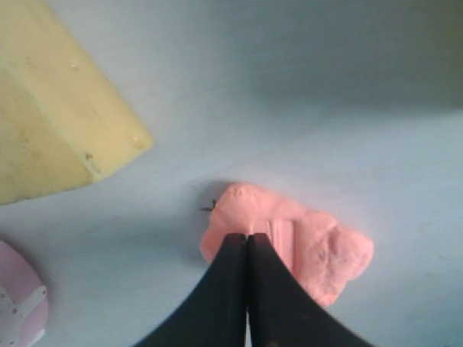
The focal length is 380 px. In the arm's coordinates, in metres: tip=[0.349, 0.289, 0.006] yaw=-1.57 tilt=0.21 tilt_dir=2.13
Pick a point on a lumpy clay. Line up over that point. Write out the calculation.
Lumpy clay: pixel (321, 248)
Going straight down, the gripper lands at: (259, 213)
Error right in the picture ≈ 0.023 m
Error up in the picture ≈ -0.001 m
Picture right, in the arm's axes = (cos(yaw), sin(yaw)) = (cos(-1.57), sin(-1.57)) = (0.001, -1.000)
Picture up, in the arm's axes = (-sin(yaw), cos(yaw)) = (1.000, 0.001)
Move = error right · picture right + error up · picture up = 0.023 · (0.001, -1.000) + (-0.001) · (1.000, 0.001) = (-0.001, -0.023) m
Target = tip + move = (0.349, 0.289) + (-0.001, -0.023) = (0.348, 0.266) m
Length of the move = √((-0.001)² + (-0.023)²) = 0.023 m
Already lined up (within 0.02 m)? 0.023 ≥ 0.02, so no
